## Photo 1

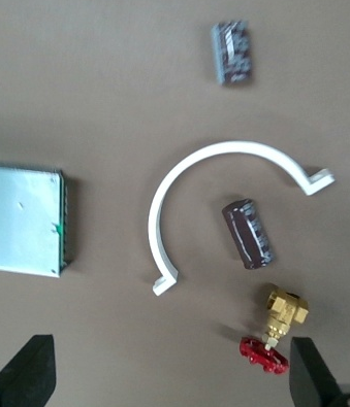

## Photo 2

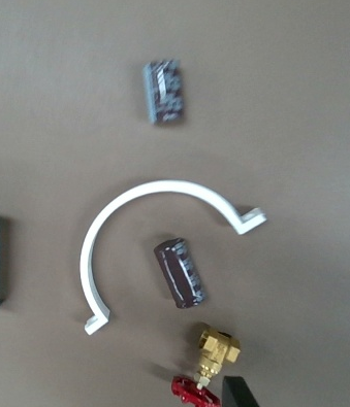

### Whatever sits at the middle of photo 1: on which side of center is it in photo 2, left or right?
left

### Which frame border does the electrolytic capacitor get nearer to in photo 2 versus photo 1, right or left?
left

